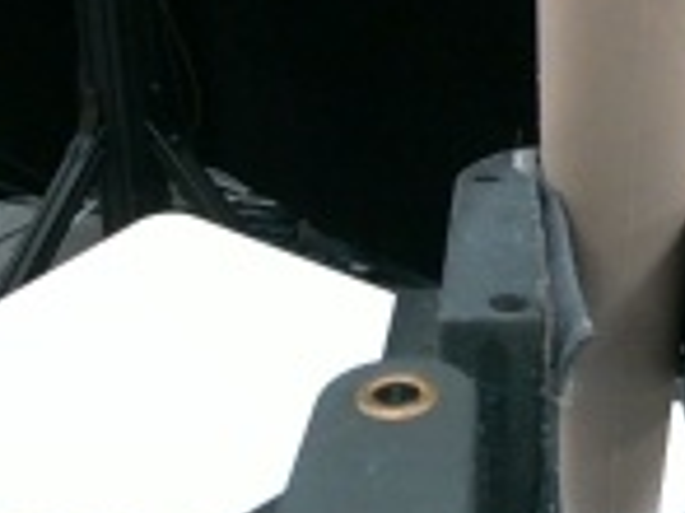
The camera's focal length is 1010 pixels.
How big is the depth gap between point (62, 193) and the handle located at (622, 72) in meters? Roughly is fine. 1.5 m
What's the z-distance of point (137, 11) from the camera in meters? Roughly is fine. 1.5 m
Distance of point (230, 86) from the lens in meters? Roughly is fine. 1.5 m
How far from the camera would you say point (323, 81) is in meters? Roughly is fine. 1.4 m
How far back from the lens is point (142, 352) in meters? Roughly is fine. 0.6 m
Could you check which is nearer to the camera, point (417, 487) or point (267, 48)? point (417, 487)
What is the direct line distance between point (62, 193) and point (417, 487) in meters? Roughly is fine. 1.5 m
